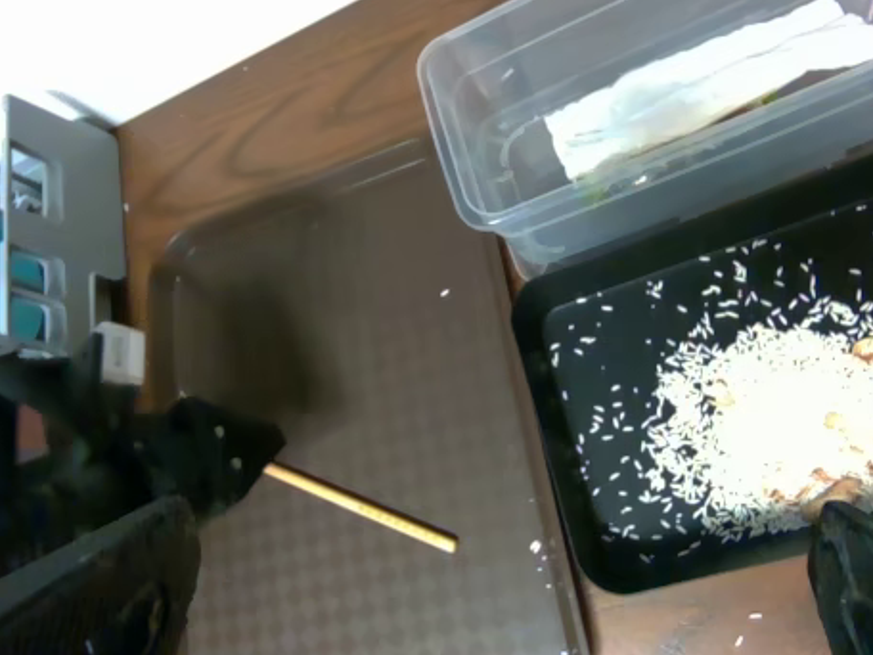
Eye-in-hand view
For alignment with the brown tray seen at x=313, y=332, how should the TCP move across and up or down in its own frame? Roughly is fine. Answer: left 141 mm, down 128 mm
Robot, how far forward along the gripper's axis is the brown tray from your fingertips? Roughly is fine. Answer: about 353 mm
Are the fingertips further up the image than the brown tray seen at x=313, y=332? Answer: no
